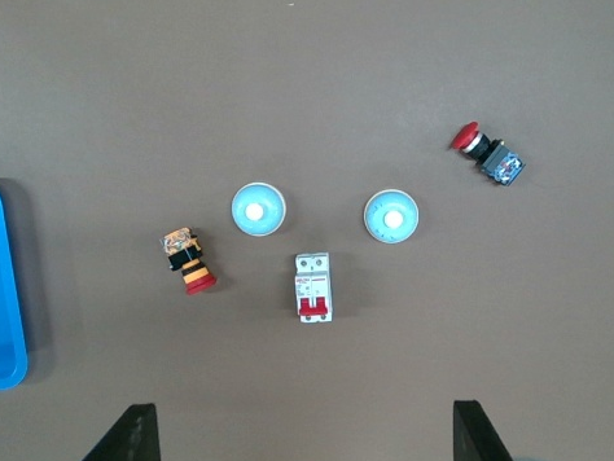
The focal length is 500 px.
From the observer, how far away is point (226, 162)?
1.991 feet

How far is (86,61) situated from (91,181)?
142 mm

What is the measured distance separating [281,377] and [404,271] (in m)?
0.206

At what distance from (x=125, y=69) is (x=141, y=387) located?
1.298 feet

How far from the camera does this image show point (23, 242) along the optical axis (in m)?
0.641

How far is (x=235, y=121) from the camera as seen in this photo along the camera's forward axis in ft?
1.965

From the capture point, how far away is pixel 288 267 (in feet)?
2.026

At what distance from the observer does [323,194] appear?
602 mm

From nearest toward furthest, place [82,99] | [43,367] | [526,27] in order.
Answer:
[526,27] < [82,99] < [43,367]

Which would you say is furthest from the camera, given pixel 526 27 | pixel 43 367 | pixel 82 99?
pixel 43 367

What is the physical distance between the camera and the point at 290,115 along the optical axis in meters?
0.592

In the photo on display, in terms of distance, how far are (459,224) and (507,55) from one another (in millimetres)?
203

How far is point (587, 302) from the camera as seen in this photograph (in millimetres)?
589

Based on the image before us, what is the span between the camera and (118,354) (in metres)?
0.651

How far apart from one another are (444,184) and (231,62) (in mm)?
289

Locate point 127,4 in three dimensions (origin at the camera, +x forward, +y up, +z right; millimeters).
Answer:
(590, 262, -207)

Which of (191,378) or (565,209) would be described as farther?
(191,378)

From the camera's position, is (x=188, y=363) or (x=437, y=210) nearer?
(x=437, y=210)

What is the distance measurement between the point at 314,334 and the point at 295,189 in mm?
182

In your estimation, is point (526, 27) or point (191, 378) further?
point (191, 378)

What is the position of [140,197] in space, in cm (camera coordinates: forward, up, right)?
(62.1, 4.0, -20.1)

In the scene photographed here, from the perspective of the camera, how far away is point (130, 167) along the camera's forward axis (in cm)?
61.7

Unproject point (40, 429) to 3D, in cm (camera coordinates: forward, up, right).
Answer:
(67.5, -26.1, -34.8)
